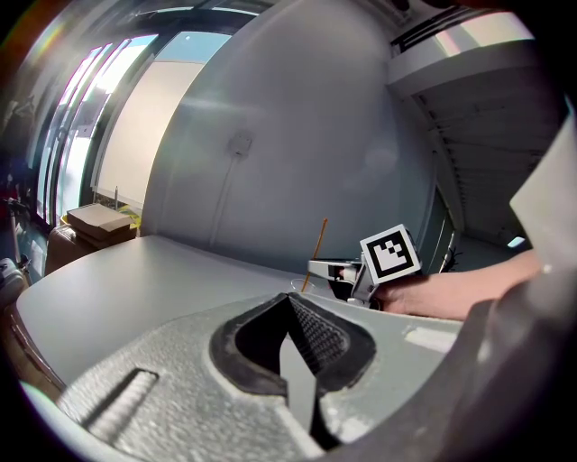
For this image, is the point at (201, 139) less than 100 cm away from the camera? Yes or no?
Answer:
yes
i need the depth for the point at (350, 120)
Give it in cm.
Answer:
67.1 cm from the camera.
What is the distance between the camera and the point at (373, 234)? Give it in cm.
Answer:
Maybe 90.8 cm.
